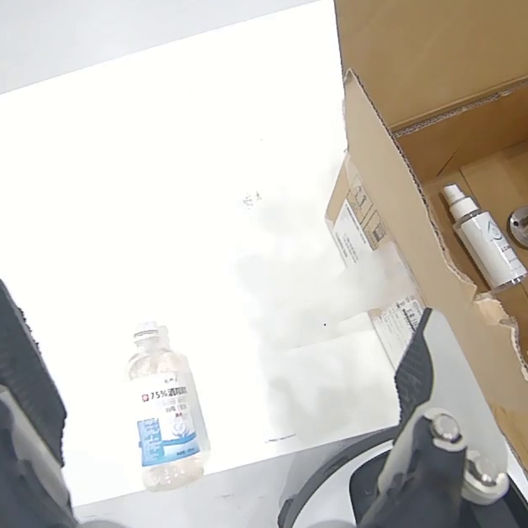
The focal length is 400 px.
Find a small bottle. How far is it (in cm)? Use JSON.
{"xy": [491, 250], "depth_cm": 44.0}
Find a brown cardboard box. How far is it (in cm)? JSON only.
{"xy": [494, 71], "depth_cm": 34.3}
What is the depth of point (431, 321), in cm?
11.5
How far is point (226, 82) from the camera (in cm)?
53.6
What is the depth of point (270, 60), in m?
0.535
